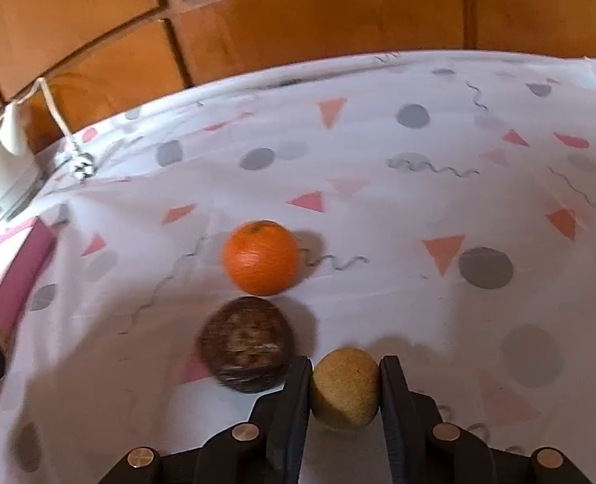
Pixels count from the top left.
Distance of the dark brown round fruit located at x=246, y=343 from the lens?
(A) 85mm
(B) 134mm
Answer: (B) 134mm
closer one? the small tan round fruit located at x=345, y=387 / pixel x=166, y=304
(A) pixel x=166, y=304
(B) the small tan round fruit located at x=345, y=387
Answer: (B) the small tan round fruit located at x=345, y=387
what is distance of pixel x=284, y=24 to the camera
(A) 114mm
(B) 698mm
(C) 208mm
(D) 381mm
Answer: (D) 381mm
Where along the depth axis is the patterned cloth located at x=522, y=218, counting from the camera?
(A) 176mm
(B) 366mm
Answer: (A) 176mm
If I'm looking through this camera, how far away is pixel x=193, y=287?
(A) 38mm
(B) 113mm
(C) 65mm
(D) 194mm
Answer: (D) 194mm
